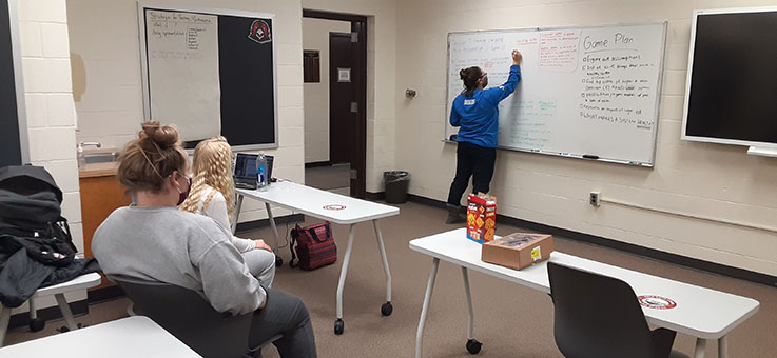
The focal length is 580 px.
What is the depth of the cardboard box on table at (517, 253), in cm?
232.6
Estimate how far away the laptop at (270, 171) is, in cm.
405.1
